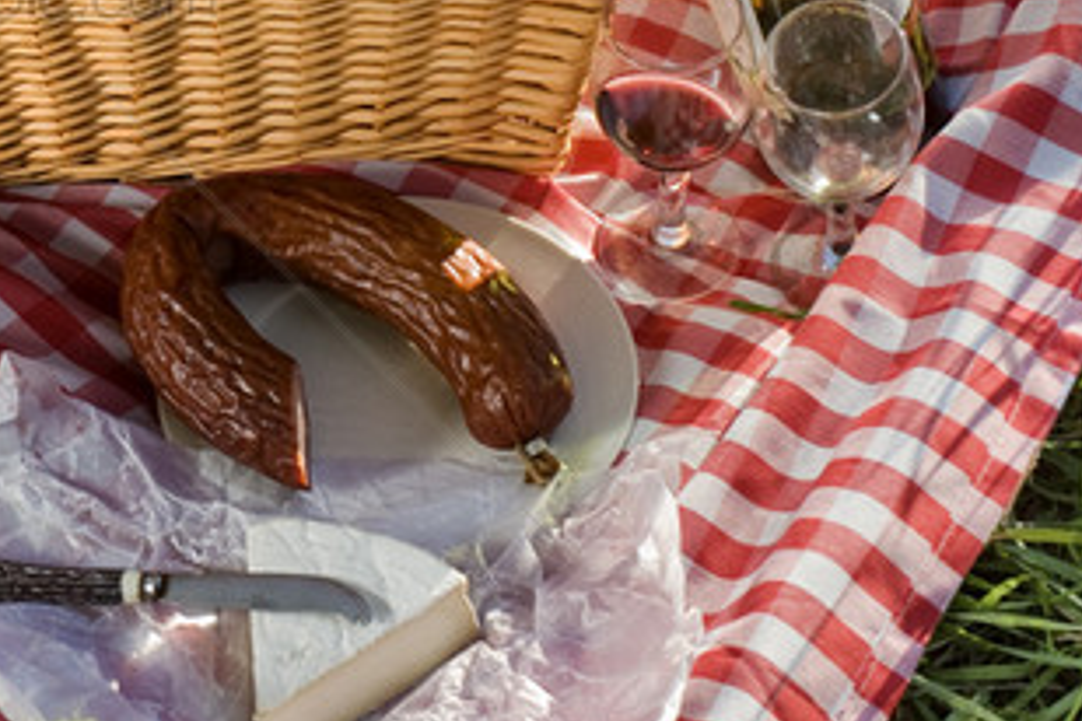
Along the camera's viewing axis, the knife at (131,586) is 1.65 metres out.
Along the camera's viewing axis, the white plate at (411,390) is 1.76 metres out.
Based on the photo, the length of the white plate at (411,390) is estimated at 0.19 metres.
